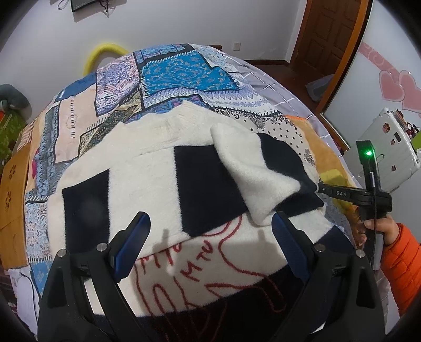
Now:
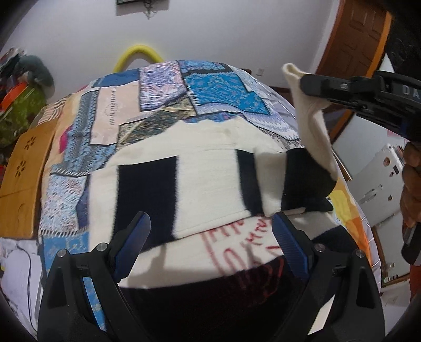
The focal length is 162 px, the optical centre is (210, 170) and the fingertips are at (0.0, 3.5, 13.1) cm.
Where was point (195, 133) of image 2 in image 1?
[132, 134]
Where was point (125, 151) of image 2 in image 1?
[69, 171]
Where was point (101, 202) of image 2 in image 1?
[55, 229]
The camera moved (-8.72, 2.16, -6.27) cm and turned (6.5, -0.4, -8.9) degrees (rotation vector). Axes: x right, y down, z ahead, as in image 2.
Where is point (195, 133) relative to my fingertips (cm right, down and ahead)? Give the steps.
Match in image 1: (132, 134)
Lens distortion: too large to triangulate
Depth ≈ 30.6 cm
Right of the camera ≈ -3.0 cm
Down from the camera ≈ -7.1 cm
From the fingertips = (right, down, depth) - fingertips = (-3.0, -7.1, 30.6) - (0.0, 3.5, 13.1) = (-3.0, -10.6, 17.5) cm
Between the fingers? no
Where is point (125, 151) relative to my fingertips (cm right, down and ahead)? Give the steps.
Match in image 1: (69, 171)
Lens distortion: too large to triangulate
Depth ≈ 26.5 cm
Right of the camera ≈ -15.4 cm
Down from the camera ≈ -3.4 cm
From the fingertips = (right, down, depth) - fingertips = (-15.4, -3.4, 26.5) - (0.0, 3.5, 13.1) = (-15.4, -6.9, 13.4) cm
Between the fingers? no
